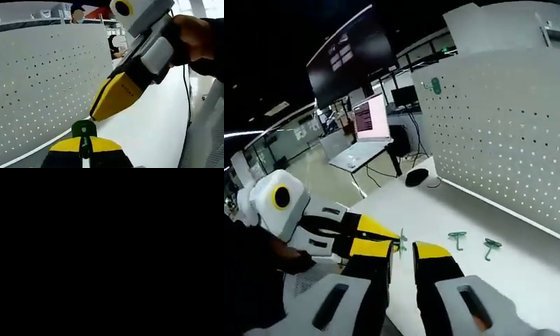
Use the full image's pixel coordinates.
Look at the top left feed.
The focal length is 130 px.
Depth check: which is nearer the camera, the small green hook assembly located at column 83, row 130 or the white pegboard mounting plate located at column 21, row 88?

small green hook assembly

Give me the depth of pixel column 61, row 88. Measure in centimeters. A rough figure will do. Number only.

40

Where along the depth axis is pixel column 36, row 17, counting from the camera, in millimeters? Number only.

2131

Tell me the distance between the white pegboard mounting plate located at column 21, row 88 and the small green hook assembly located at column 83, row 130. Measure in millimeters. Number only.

272

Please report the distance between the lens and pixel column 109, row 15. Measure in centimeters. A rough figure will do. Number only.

476

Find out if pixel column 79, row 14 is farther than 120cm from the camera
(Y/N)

Y

